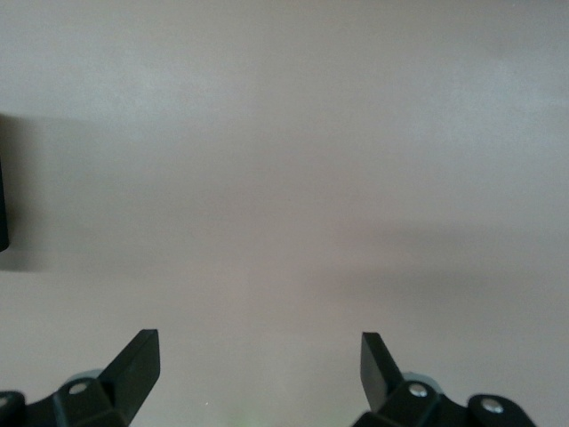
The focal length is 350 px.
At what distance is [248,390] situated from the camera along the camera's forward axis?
2.046 ft

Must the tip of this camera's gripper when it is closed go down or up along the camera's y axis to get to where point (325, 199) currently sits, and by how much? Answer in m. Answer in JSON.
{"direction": "up", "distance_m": 0.084}

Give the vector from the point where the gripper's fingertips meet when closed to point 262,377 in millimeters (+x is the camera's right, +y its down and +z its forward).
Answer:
(-33, 234, 454)

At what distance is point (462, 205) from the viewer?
55.4 cm

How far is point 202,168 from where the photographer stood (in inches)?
21.44

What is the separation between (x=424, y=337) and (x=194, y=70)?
582mm

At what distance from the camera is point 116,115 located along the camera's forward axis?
0.529 m

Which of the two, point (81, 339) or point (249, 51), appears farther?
point (81, 339)

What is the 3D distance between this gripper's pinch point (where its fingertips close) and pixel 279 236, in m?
0.402

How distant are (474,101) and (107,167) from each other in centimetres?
58.2

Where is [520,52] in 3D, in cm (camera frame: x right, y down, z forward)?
(34.8, -24.3, 50.8)

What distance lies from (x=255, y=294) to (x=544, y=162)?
0.513 meters

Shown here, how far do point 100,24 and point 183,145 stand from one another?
0.210m

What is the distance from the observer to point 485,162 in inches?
21.26

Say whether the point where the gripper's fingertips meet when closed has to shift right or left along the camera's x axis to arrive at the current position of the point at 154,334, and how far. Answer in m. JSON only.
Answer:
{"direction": "left", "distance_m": 0.045}

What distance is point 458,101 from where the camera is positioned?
0.522 m

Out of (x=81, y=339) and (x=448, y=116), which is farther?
(x=81, y=339)

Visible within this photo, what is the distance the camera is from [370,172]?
0.544 m

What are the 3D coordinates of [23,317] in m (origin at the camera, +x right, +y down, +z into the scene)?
(-0.461, 0.179, 0.597)

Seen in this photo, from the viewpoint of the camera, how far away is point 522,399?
623 mm

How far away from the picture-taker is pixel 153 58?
0.513m

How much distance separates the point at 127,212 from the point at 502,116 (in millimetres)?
612

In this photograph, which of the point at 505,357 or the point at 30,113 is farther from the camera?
the point at 505,357

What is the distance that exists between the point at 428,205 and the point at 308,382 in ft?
1.237

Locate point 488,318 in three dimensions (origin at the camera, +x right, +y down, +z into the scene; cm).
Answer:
(35.0, 18.1, 59.2)
